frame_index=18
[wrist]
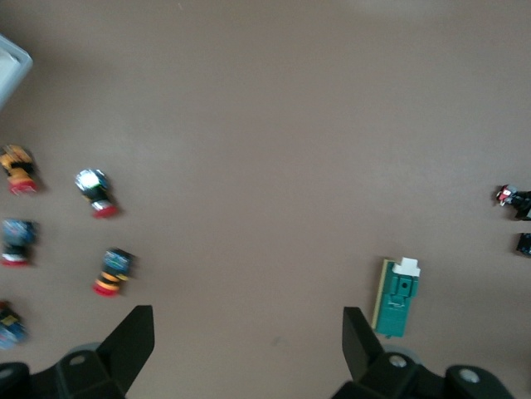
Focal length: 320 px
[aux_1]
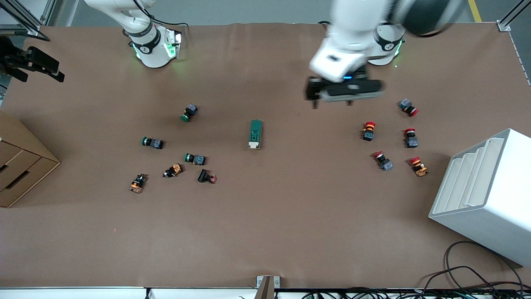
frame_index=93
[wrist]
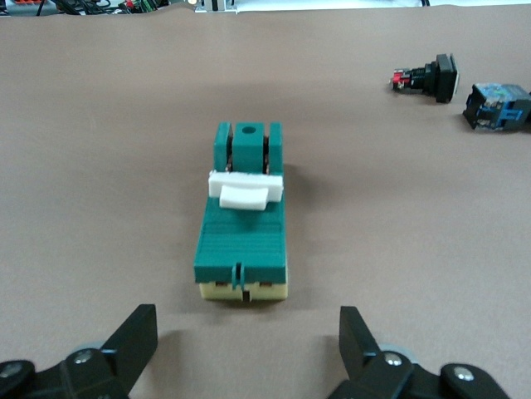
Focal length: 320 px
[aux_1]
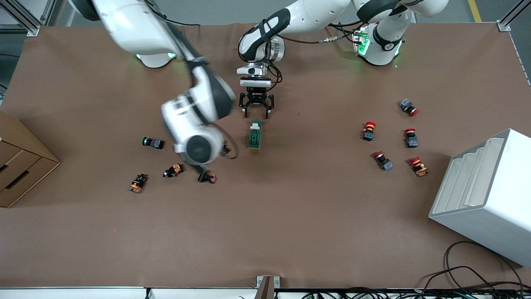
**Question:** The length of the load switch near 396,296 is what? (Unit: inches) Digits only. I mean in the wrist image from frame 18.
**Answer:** 5.3

